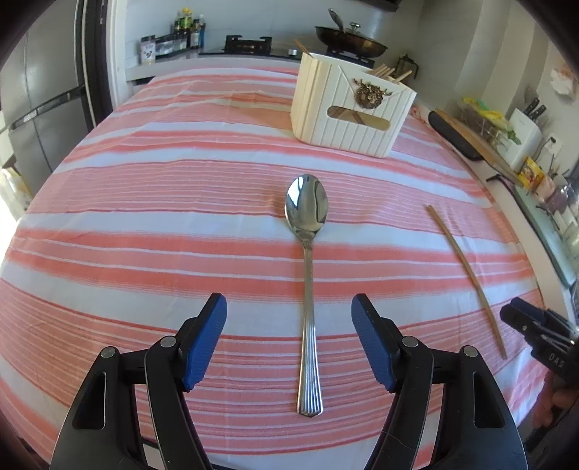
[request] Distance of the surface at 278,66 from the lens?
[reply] 51.9 cm
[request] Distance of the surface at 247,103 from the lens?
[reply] 35.9 cm
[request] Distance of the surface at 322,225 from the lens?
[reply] 19.5 cm
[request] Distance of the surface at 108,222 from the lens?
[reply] 16.4 cm
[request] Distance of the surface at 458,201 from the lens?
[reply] 29.8 cm
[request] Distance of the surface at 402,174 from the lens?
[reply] 29.7 cm
